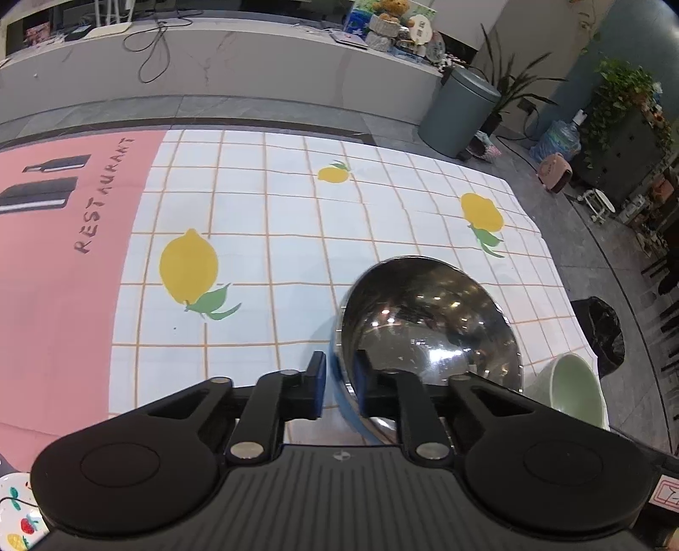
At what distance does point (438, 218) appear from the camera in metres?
0.337

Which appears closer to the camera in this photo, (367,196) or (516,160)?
(367,196)

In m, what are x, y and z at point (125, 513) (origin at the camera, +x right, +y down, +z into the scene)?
(-0.037, 0.040, 0.034)

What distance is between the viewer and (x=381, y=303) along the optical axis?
200 mm

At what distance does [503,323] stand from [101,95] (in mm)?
1447

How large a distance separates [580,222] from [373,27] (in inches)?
64.78

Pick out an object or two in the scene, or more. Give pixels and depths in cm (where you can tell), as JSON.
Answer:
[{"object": "green bowl", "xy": [569, 390], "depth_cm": 23.2}, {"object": "grey bin", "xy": [458, 114], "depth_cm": 112.8}, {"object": "black rubbish bag", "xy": [598, 334]}, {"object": "painted plate", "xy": [14, 521]}, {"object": "checked lemon tablecloth", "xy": [271, 221], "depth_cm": 26.1}]

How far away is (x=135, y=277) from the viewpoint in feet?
0.639

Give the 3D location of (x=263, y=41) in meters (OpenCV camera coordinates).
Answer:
(-0.283, -0.892, 0.887)

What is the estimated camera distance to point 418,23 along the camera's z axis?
1.037 metres

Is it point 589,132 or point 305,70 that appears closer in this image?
point 305,70

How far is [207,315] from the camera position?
0.201 metres

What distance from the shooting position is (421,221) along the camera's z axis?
32.4 centimetres

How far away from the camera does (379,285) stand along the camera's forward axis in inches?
7.54

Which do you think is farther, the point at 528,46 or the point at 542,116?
the point at 542,116

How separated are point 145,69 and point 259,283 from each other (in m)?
1.198

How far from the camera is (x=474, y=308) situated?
0.660 feet

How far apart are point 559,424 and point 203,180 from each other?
301 mm
